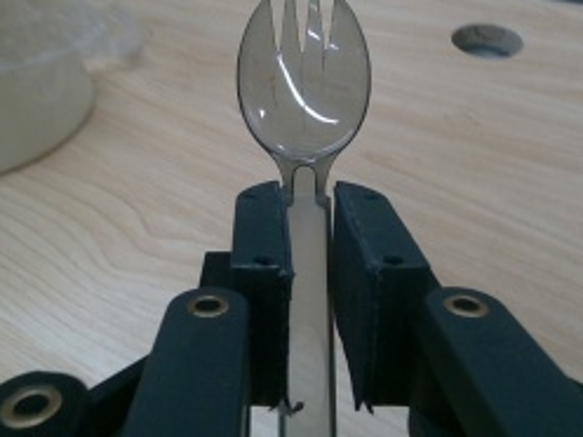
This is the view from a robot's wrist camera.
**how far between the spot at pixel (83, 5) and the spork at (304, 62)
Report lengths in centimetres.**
About 23.3 centimetres

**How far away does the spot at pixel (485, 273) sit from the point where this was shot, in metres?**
About 0.238 metres

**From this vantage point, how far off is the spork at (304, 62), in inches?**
About 3.9 inches

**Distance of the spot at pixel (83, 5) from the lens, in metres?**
About 0.276 metres

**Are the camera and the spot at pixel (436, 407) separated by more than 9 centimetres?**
Nope

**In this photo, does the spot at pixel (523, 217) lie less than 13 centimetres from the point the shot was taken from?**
Nope

